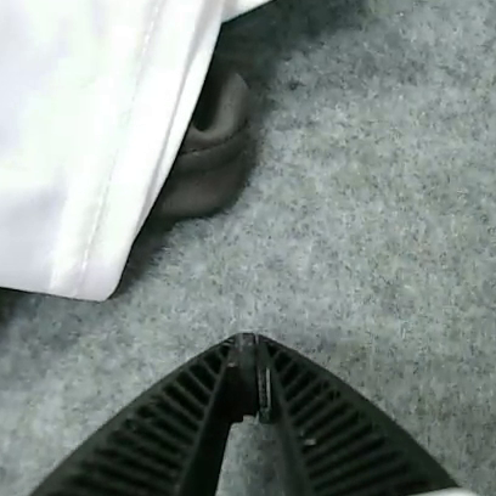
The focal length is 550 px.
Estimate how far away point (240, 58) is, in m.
0.17
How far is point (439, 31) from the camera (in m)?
0.18
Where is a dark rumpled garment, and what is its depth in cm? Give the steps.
Pixel: (208, 156)
Endpoints: (189, 217), (244, 81)
Apparent span = sqrt((244 - 189)^2 + (217 - 81)^2) = 147 px
Real span ≈ 4.1 cm
Depth = focal length * real span / apparent span = 550 * 4.1 / 147 = 15.3 cm
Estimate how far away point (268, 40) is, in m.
0.18
